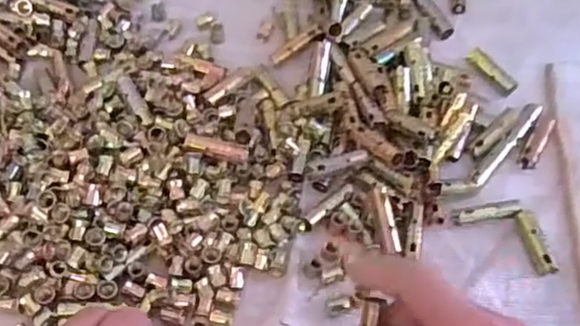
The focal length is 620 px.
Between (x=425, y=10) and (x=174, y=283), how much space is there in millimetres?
289

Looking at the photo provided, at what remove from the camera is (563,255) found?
39.6cm

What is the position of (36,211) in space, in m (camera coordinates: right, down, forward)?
(-0.150, 0.028, 0.347)

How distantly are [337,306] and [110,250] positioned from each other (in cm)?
13.7

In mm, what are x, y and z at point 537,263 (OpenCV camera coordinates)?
(147, 63, 395)

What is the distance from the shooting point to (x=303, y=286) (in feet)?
1.20

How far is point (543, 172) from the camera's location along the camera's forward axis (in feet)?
1.40

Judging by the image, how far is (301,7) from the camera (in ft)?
1.65

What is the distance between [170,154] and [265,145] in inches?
2.53

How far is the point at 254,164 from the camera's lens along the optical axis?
0.41m

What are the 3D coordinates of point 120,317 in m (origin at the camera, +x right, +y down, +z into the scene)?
(-0.087, 0.078, 0.297)

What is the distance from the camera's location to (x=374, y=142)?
1.326 feet

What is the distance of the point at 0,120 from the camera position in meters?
0.40

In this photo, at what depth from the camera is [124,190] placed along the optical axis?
366mm

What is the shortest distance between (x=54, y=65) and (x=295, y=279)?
23.8 cm

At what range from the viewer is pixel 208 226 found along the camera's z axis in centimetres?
37.3
